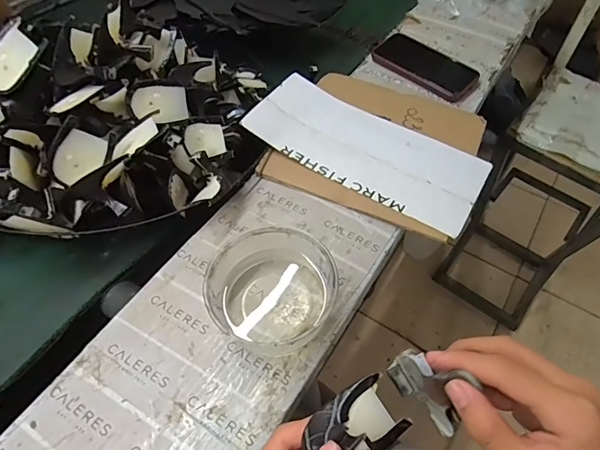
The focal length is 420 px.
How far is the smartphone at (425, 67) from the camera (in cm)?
64.0
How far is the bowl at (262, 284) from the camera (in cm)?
40.5
